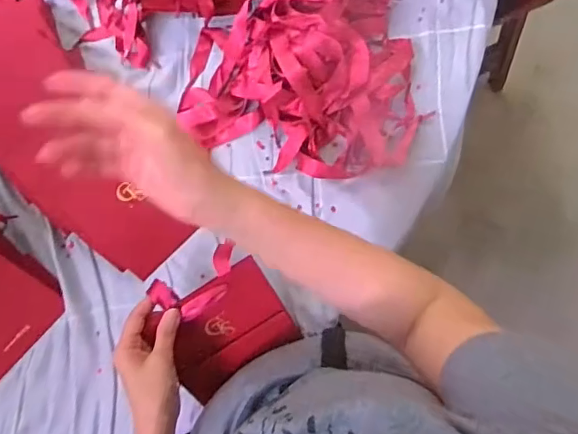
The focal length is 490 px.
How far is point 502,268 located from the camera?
1.50m

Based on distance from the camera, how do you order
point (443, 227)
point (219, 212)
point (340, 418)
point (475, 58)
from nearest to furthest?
point (340, 418) → point (219, 212) → point (475, 58) → point (443, 227)

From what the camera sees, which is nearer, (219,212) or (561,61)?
(219,212)

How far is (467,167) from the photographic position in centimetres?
152.2

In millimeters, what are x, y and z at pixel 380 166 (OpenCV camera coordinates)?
(110, -61, 593)

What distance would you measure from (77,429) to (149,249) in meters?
0.23

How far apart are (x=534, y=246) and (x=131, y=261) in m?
1.29

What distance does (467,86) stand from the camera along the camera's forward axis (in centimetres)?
60.8

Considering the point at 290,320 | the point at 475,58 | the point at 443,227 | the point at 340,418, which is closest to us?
the point at 340,418

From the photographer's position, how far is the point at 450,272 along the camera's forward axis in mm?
1447

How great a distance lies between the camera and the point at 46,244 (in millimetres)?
591

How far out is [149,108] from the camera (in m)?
0.33

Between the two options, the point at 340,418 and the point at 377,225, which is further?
the point at 377,225

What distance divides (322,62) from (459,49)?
18.7 cm

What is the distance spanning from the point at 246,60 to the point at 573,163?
121.7 centimetres

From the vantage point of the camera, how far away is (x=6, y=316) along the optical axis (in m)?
0.56

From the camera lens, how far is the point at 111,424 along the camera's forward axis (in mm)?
566

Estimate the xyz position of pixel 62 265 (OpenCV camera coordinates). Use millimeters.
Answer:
(-278, 59, 583)

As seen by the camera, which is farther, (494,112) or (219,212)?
(494,112)

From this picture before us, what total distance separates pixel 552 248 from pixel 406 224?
1085 millimetres

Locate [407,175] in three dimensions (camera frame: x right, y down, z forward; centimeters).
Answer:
(14.0, -4.9, 58.7)

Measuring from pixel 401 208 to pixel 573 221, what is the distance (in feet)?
3.61

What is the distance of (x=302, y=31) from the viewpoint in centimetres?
57.0
